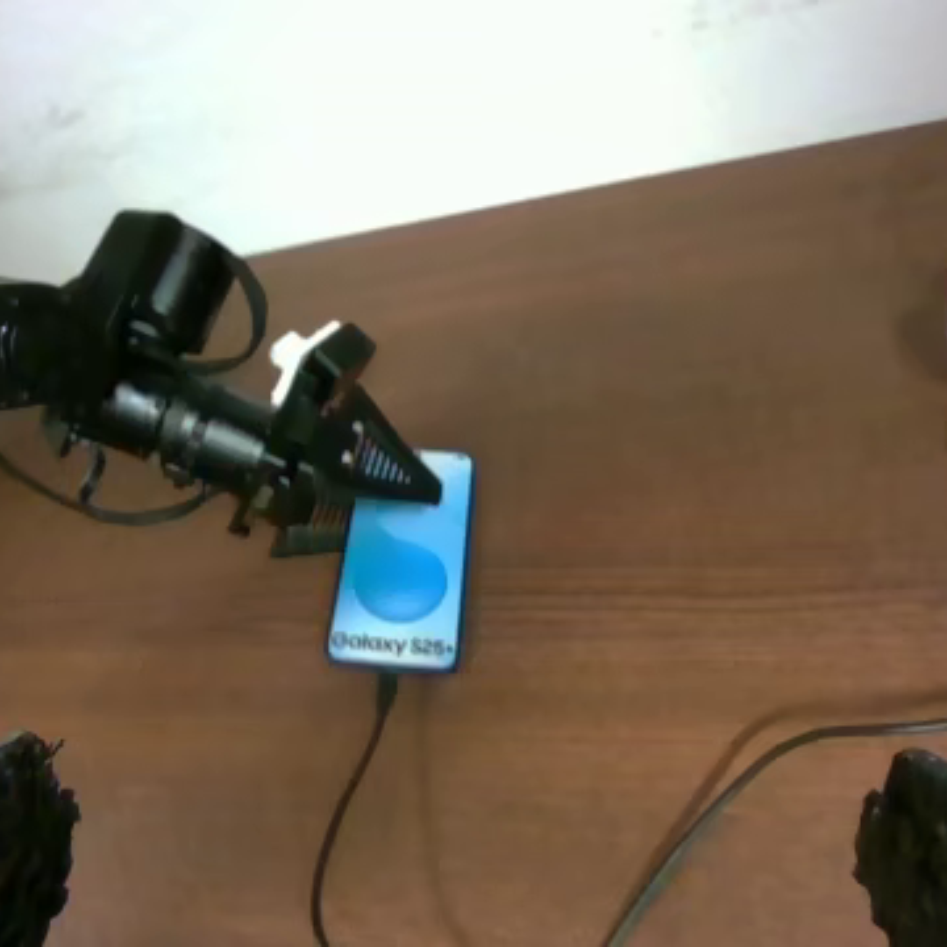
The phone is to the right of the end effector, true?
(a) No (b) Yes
(a) No
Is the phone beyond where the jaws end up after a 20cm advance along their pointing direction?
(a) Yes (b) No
(a) Yes
